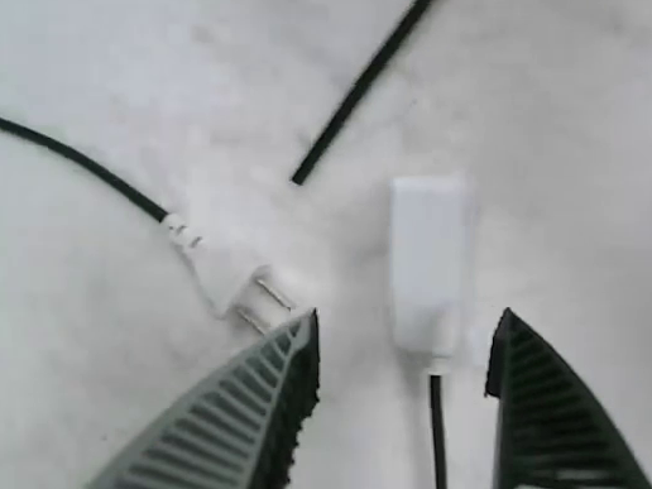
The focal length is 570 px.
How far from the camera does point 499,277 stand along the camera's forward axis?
167 mm

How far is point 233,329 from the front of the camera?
195 millimetres

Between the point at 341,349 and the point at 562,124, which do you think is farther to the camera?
the point at 341,349

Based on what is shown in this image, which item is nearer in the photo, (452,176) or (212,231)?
(452,176)

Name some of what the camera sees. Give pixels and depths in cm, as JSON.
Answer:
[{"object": "loose white two-prong plug", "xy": [240, 297], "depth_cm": 19.2}, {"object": "white outlet socket block", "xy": [427, 254], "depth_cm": 17.2}]

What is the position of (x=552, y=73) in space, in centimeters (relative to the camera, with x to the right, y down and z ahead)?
(6.3, -4.7, 15.5)

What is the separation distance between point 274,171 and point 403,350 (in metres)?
0.07

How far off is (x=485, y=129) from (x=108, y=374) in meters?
0.16

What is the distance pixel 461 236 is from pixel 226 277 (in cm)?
7.8

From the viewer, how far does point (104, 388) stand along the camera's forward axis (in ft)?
0.70

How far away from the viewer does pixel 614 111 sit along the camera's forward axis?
15.2 cm

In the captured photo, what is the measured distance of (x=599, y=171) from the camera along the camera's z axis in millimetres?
155

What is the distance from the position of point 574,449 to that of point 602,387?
3.47 inches

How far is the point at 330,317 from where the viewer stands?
0.604 feet

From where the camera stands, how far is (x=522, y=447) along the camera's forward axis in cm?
8.8

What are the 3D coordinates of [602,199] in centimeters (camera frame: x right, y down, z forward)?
(7.7, -1.3, 15.6)

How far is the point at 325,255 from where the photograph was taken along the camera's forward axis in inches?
7.16

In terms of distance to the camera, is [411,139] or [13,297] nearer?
[411,139]
